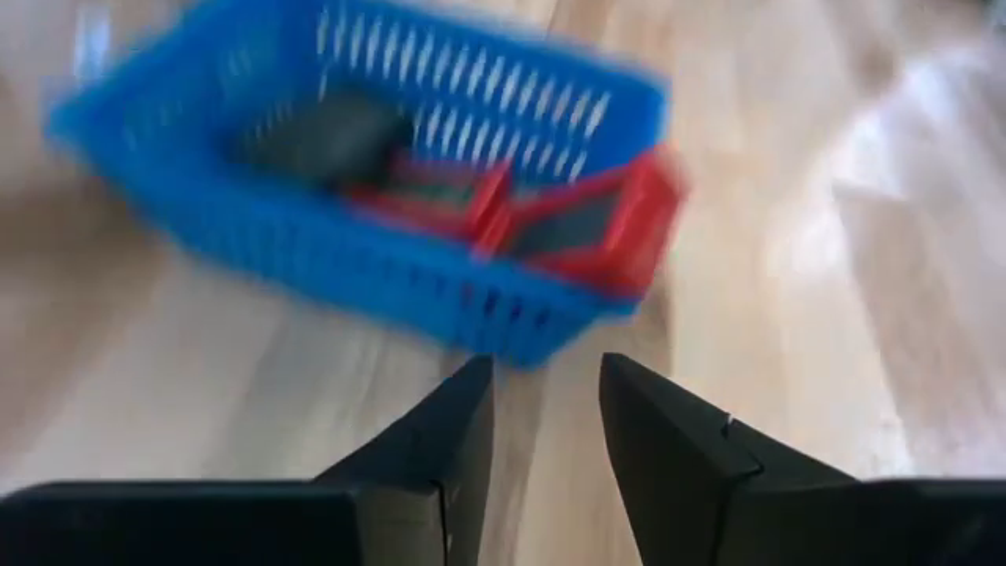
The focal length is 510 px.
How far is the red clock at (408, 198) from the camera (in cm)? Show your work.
Physical size ≈ 5.5 cm
Edge pixels: (346, 196), (503, 203)
Size in pixels = √((503 - 346)² + (203 - 196)²) = 157 px
Depth = focal length × physical size / size in pixels = 510 × 5.5 / 157 = 17.9 cm
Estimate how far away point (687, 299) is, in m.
0.206
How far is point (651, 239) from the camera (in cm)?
11.9
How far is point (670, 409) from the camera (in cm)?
7.7
